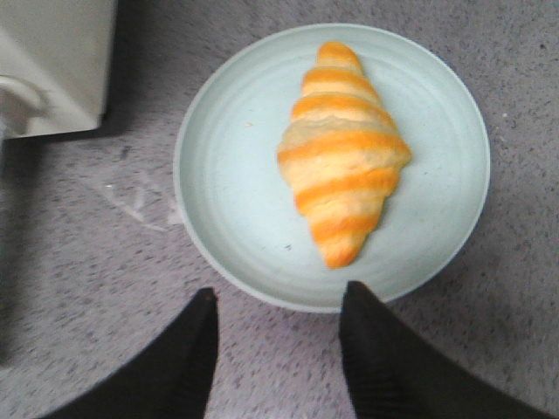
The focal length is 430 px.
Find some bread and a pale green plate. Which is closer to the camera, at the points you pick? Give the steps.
Bread: pixel (342, 150), depth ≈ 24.9 cm
Pale green plate: pixel (243, 222), depth ≈ 28.7 cm
Comparison: 24.9 < 28.7
Answer: bread
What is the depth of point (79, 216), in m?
0.306
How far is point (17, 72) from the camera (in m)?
0.235
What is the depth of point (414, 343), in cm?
8.2
